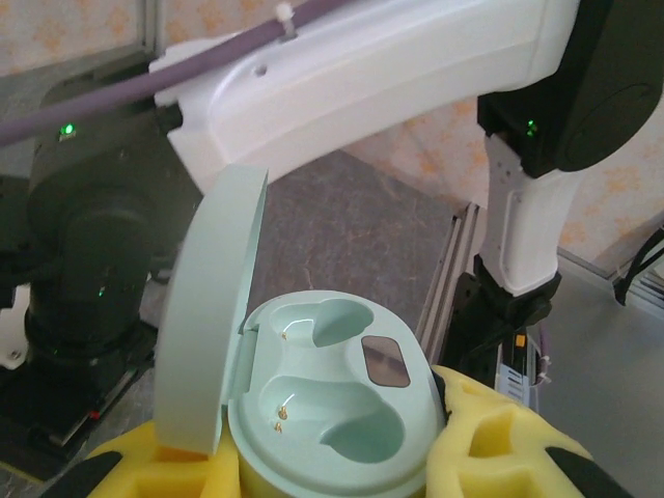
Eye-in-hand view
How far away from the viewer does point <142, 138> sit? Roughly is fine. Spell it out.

fifteen centimetres

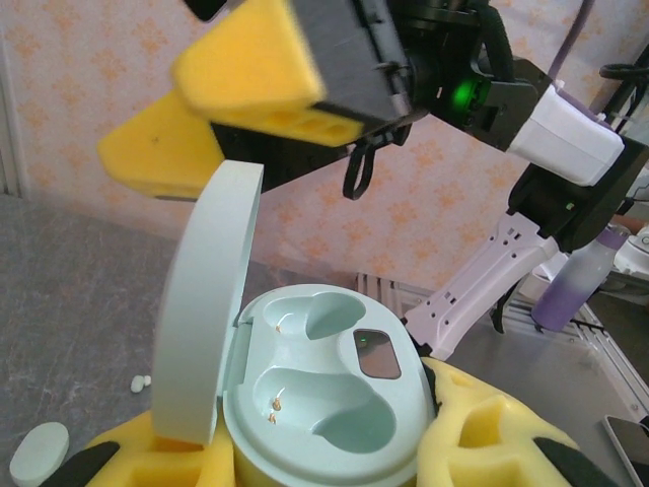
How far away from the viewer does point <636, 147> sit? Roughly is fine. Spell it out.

thirty-eight centimetres

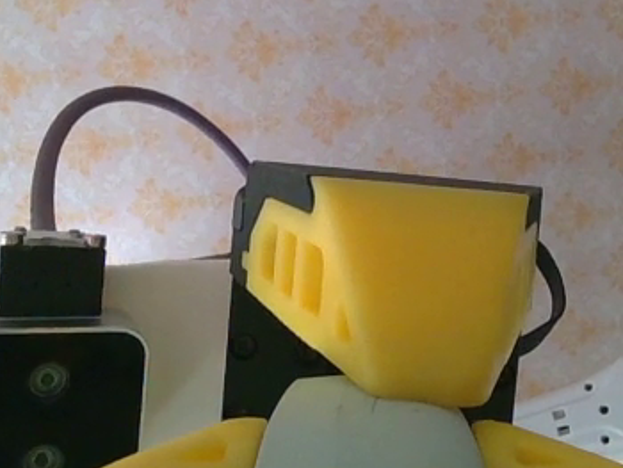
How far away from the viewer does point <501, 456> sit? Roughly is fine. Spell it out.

eight centimetres

